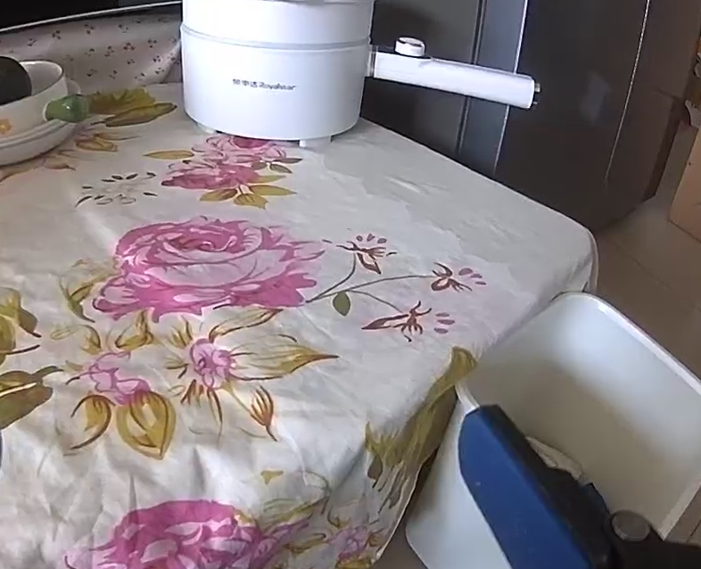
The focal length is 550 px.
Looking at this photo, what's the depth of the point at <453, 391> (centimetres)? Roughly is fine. 40
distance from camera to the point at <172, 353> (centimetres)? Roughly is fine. 33
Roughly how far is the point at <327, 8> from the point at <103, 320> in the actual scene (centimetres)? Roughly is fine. 37
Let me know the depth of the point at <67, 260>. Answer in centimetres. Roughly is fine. 39
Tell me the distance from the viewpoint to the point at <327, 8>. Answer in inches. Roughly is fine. 20
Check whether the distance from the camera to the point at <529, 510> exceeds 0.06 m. yes
